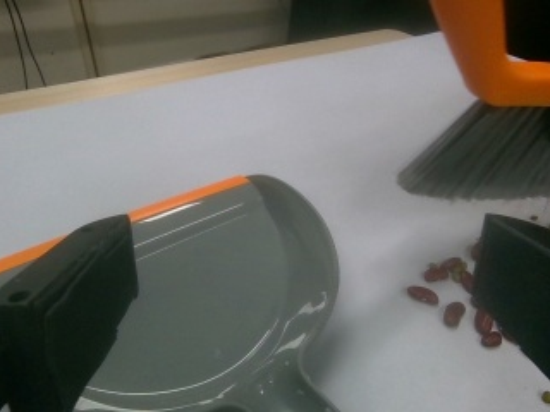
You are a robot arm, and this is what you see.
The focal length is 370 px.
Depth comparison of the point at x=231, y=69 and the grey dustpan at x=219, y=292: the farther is the point at x=231, y=69.
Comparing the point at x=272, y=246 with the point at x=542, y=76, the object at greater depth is the point at x=272, y=246.
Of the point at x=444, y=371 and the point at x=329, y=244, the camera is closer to the point at x=444, y=371.
